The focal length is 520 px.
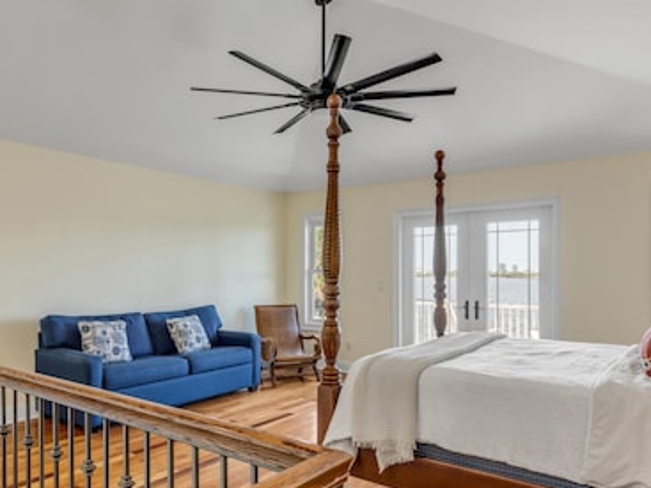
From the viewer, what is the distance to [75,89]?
405cm

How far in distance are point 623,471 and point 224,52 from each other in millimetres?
3693

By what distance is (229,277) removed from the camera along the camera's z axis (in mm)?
6238

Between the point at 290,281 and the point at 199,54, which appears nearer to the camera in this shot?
the point at 199,54

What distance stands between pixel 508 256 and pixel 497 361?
2.95 m

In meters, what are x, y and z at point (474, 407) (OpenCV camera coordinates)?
(0.67, 0.74, 2.30)

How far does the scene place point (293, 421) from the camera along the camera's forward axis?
4.27 metres

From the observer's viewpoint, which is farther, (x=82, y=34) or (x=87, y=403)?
(x=82, y=34)

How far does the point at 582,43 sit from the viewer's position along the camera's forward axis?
3.45 metres

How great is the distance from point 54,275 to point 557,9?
4374 millimetres

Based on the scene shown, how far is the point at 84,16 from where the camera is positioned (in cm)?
344

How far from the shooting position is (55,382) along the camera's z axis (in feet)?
5.50

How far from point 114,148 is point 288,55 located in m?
1.94

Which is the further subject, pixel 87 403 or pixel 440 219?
pixel 440 219

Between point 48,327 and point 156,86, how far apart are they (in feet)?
7.27

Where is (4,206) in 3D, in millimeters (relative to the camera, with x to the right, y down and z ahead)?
(-2701, -303, 4309)

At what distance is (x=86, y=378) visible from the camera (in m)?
3.80

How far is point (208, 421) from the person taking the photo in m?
1.28

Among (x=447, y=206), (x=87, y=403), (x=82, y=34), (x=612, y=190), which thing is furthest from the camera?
(x=447, y=206)

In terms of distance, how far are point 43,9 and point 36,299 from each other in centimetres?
240

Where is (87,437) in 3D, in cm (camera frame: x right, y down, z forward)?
(-75, 61, 157)

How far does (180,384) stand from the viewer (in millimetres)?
4487

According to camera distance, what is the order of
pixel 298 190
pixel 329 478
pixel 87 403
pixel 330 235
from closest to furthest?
pixel 329 478 → pixel 87 403 → pixel 330 235 → pixel 298 190
